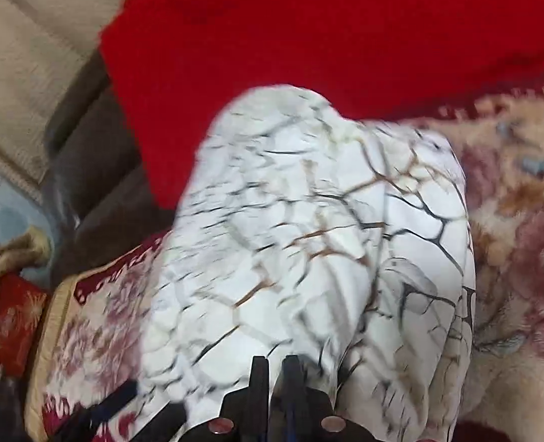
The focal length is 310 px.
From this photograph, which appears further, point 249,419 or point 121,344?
point 121,344

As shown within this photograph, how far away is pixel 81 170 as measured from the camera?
2.692 feet

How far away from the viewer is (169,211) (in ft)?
2.120

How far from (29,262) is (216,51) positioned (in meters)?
0.927

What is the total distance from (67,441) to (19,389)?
2.698ft

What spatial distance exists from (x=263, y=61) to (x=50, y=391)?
2.798ft

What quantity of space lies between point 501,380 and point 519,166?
0.652 ft

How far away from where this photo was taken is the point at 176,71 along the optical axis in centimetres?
56.6

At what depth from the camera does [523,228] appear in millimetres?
180

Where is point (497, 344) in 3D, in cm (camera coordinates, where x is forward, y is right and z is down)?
(14.1, 14.1, 6.8)

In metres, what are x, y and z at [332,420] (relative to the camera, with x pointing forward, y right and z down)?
(0.072, 0.017, 0.055)

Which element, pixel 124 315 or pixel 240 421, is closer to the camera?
pixel 240 421

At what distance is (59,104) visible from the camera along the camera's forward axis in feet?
2.535

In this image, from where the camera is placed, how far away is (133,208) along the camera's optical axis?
2.302 feet

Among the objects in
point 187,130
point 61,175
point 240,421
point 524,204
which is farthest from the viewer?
point 61,175

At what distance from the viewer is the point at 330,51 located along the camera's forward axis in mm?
443

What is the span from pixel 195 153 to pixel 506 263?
1.778ft

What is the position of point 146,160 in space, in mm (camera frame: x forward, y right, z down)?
(639, -274, -144)

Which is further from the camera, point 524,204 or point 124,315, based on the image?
point 124,315

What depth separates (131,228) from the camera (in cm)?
72.1

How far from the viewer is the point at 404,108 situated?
0.395 meters

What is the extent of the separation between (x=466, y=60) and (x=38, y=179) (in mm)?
1620

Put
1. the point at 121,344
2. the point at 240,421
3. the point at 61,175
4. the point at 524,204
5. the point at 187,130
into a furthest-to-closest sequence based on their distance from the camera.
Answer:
the point at 61,175
the point at 187,130
the point at 121,344
the point at 524,204
the point at 240,421
